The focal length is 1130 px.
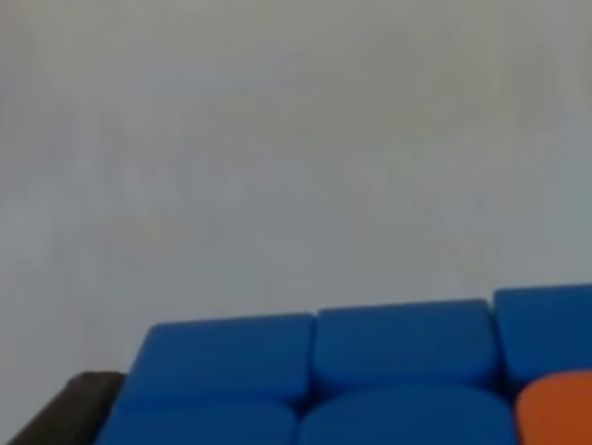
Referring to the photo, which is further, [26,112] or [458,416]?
[26,112]

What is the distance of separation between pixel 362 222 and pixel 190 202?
4.3 cm

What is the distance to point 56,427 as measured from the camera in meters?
0.097

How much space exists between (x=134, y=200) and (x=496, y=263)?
0.093 m

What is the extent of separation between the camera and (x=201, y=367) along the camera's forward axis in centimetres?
10.5

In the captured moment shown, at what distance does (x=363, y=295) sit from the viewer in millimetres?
291

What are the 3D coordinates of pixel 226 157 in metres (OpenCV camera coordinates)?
(-0.017, -0.016, 0.283)

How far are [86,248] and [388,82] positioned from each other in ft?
0.281

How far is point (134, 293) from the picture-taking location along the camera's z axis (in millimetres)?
291

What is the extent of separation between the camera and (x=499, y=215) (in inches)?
11.26

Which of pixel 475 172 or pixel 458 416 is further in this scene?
pixel 475 172

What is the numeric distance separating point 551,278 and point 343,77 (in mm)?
75

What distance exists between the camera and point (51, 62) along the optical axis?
0.277 meters

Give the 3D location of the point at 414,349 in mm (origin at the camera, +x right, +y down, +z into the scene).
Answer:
(11, 12, 104)

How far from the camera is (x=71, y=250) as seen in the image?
289mm

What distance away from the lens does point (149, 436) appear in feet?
0.313

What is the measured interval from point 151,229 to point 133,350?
3.2 centimetres

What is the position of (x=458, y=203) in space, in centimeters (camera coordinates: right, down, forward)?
(4.1, -0.5, 28.5)

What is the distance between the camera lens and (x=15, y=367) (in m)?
0.296

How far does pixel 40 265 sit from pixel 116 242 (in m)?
0.020
